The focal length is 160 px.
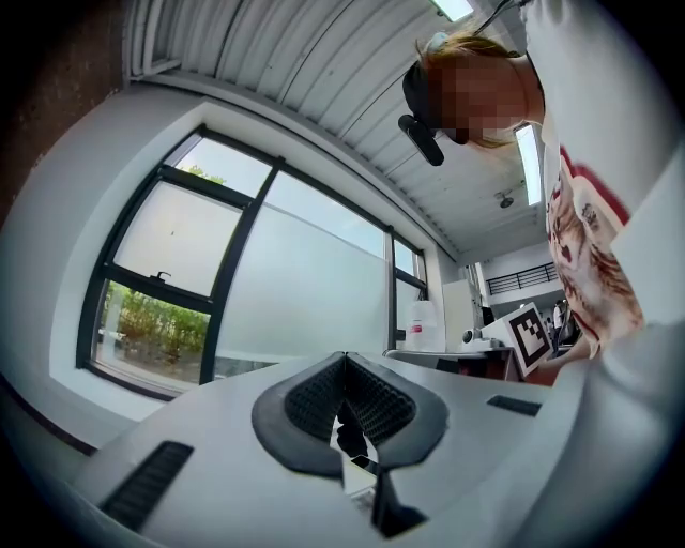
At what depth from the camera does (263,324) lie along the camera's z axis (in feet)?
3.44

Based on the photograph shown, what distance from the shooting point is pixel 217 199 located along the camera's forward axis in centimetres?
97.2

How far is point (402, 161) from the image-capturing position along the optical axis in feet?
4.95

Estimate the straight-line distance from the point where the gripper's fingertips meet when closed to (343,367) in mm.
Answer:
17

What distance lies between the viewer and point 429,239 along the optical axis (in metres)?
2.41

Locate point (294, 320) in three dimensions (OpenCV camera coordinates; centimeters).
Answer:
(-37.9, 37.6, 119.3)

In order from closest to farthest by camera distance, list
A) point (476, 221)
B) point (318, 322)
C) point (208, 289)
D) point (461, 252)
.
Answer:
point (208, 289) → point (318, 322) → point (476, 221) → point (461, 252)

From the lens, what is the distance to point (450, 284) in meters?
2.11

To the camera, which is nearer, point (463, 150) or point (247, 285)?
point (247, 285)

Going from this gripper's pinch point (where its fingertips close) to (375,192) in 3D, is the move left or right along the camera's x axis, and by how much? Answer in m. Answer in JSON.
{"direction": "right", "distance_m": 0.350}

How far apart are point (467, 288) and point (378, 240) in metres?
1.41

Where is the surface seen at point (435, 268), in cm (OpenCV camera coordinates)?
(147.6, -6.8, 239.4)

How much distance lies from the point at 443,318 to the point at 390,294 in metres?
0.96

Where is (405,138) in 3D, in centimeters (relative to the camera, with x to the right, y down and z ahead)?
(60.7, -132.5, 126.2)

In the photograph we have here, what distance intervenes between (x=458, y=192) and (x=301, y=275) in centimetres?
219.2

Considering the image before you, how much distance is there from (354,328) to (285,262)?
0.89m

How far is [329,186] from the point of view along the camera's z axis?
1.68 m

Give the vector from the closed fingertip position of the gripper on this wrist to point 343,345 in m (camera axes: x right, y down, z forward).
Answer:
(-0.014, 0.616, 1.288)

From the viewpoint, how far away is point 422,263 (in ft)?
8.52

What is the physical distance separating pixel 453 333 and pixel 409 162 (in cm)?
222.1

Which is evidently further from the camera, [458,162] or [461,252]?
[461,252]

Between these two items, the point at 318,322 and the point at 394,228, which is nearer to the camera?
the point at 318,322

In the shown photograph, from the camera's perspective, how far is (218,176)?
1.00m

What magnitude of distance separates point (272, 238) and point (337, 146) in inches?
42.36

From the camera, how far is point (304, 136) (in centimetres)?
119.5

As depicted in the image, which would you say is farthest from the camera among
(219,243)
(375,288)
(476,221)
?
(476,221)

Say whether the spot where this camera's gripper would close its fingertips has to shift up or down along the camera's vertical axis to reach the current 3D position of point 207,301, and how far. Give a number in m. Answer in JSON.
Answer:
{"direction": "down", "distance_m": 0.124}
